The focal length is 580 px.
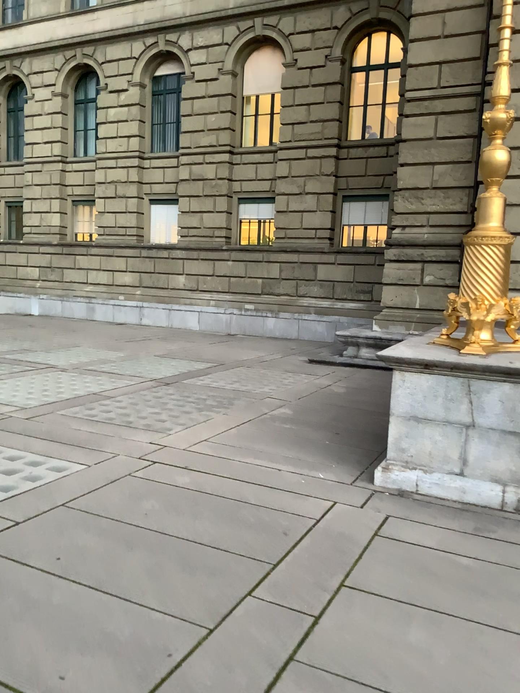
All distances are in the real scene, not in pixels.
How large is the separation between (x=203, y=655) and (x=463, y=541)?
6.82 feet

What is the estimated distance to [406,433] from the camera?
4.83 m

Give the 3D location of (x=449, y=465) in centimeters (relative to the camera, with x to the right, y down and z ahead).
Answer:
(155, 103, 469)

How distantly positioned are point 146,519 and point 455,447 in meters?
2.49

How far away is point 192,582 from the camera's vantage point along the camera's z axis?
124 inches

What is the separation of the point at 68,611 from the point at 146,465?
2.13m

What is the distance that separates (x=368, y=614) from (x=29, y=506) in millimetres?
2438

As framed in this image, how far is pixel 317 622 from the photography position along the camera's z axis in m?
2.85

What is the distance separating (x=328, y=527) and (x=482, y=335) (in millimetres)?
2045

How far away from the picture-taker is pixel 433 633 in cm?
281

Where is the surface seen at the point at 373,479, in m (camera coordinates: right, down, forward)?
(0.97, 1.18, 4.86)

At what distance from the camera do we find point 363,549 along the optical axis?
367 centimetres

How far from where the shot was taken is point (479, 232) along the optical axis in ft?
15.8

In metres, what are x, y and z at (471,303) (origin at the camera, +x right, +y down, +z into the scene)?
(1.78, -0.30, 4.81)

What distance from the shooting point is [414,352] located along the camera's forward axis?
477 cm

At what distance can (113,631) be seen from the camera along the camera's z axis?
2.68 metres

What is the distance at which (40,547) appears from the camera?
3457 mm
